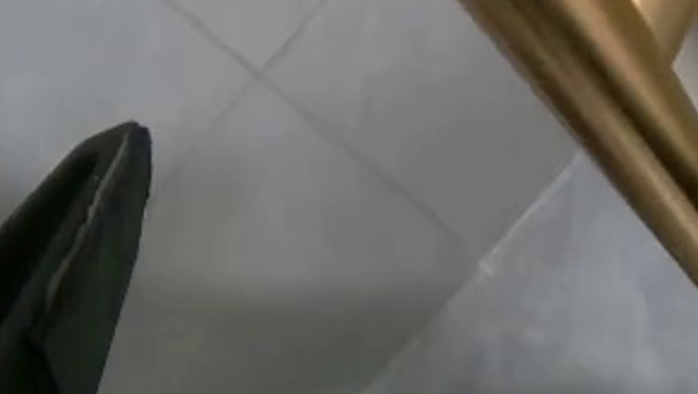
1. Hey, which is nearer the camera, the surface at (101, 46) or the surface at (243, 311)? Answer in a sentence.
The surface at (101, 46) is nearer.
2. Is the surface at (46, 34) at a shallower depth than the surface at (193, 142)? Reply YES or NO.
YES
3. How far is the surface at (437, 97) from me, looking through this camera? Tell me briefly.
Maybe 68.7 cm.
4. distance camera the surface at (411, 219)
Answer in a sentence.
The surface at (411, 219) sits about 79.4 cm away.
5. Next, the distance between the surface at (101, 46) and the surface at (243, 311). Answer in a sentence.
The distance is about 31.8 cm.
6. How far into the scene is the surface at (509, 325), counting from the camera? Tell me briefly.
Roughly 88.4 cm from the viewpoint.
